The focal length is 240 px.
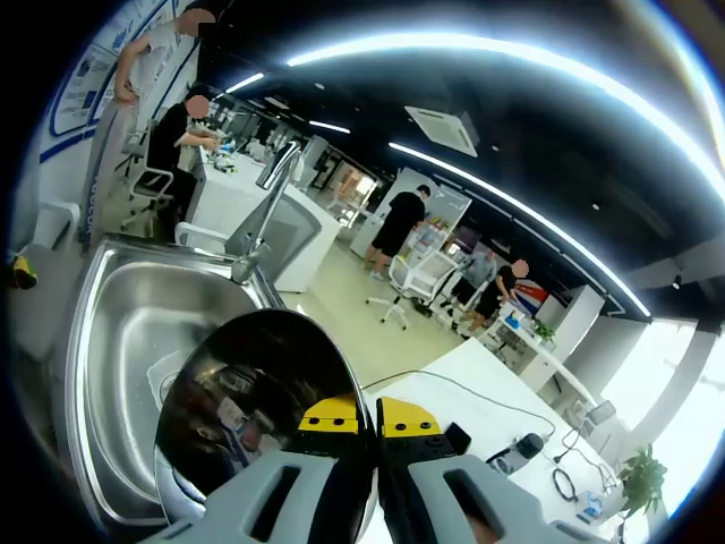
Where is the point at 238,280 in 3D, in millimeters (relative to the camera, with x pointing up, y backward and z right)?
(-4, -457, -292)

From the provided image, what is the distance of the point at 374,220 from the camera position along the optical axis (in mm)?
4342

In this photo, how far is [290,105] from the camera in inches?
176.51

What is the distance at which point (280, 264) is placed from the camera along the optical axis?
78.2cm

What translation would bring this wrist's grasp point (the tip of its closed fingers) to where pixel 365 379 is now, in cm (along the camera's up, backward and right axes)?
(-69.3, -154.8, -7.8)

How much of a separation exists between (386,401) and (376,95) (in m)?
4.149

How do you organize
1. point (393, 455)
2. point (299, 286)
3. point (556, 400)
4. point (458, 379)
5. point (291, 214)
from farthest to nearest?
point (556, 400) → point (299, 286) → point (291, 214) → point (458, 379) → point (393, 455)

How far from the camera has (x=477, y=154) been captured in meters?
3.191

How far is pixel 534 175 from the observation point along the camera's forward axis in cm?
269.6

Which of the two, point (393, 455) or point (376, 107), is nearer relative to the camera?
point (393, 455)

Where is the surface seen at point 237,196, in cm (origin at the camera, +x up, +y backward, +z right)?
(49.4, -121.5, -82.6)

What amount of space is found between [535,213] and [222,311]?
461.8 centimetres

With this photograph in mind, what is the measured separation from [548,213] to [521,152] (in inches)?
57.50

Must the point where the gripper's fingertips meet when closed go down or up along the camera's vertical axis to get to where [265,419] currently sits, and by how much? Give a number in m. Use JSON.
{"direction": "down", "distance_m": 0.057}

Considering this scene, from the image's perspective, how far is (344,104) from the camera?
12.296 feet

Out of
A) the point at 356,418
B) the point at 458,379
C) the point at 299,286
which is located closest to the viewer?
the point at 356,418

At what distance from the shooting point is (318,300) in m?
2.288

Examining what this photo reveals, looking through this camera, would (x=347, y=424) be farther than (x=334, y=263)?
No

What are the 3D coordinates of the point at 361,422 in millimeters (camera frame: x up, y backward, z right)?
(-57, -83, -5)

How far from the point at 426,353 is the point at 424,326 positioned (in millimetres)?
674

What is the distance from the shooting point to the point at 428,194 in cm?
380.7

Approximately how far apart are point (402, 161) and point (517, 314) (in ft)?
13.103

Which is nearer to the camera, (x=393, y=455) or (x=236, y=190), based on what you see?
(x=393, y=455)

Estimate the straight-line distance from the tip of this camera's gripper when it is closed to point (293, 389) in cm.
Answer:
8.3

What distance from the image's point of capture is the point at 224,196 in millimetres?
1152

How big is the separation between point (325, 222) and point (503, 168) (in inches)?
118.90

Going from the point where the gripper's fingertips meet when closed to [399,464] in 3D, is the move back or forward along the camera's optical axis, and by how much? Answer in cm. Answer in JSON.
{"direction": "back", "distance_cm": 7.0}
